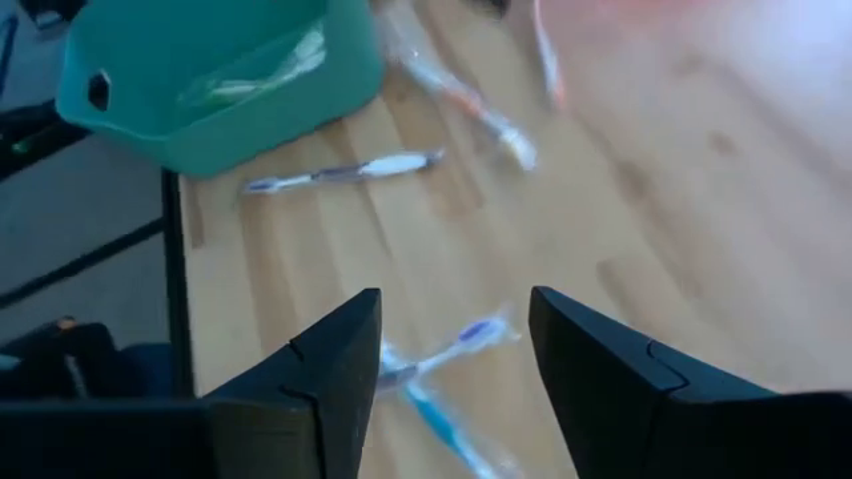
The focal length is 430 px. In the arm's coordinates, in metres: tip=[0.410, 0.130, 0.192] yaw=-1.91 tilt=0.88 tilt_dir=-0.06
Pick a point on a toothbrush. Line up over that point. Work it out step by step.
Toothbrush: at (406, 161)
Where the gripper would land: (536, 398)
Offset right in the image ≈ -0.087 m
Offset up in the image ≈ 0.195 m
Image right, in the arm's axes = (cos(yaw), sin(yaw)) = (cos(-1.91), sin(-1.91)) = (-0.333, -0.943)
Image up, in the arm's axes = (-sin(yaw), cos(yaw)) = (0.943, -0.333)
Move = offset right × image right + offset up × image up = -0.087 × (-0.333, -0.943) + 0.195 × (0.943, -0.333) = (0.213, 0.017) m
Target = tip + move = (0.410, 0.130) + (0.213, 0.017) = (0.623, 0.147) m
Length of the move = √(0.213² + 0.017²) = 0.214 m
Lined up to begin with (within 0.02 m)? 0.214 ≥ 0.02, so no
